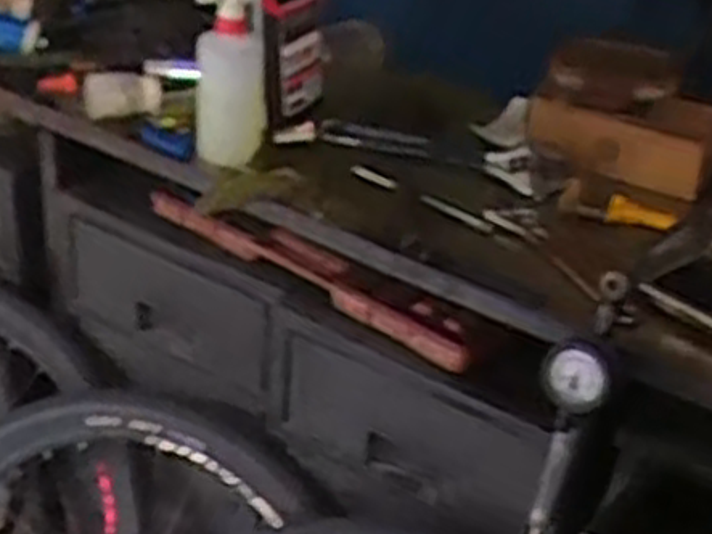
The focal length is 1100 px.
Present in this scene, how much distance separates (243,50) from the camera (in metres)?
1.218

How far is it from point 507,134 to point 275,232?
30.8cm

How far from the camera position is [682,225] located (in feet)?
3.845

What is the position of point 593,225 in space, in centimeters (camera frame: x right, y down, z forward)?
(25.5, -4.4, 118.0)

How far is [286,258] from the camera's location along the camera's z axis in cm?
123.1

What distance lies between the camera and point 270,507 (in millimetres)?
1257

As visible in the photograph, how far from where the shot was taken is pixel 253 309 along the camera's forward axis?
1.267 m

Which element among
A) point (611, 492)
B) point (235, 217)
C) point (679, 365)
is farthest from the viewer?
point (235, 217)

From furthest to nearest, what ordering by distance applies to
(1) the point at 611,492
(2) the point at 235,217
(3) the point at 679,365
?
(2) the point at 235,217 → (1) the point at 611,492 → (3) the point at 679,365

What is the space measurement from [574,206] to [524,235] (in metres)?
0.076

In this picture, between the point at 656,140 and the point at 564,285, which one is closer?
the point at 564,285

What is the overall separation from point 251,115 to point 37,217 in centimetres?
38.7

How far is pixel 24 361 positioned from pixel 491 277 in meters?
0.707

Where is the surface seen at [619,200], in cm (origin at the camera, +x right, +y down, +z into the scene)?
(28.5, -7.2, 119.1)

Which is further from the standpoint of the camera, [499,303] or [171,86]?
[171,86]

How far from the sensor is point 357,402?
1.172m

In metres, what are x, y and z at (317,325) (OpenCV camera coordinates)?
(-0.041, 0.062, 1.173)

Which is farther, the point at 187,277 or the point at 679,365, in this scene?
the point at 187,277

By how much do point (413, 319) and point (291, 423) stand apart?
0.226m

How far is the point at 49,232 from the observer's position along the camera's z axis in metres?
1.421

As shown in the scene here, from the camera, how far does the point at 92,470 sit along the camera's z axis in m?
1.465

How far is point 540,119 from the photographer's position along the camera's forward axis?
4.247ft

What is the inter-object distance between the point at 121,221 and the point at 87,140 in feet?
0.379
